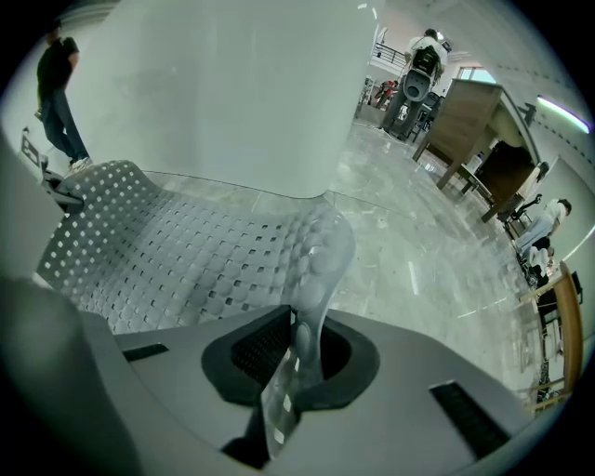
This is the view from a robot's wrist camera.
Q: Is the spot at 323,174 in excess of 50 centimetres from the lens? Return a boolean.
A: False
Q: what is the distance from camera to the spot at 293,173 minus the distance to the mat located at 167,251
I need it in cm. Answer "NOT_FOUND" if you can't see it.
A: The spot at 293,173 is 8.2 centimetres farther back.
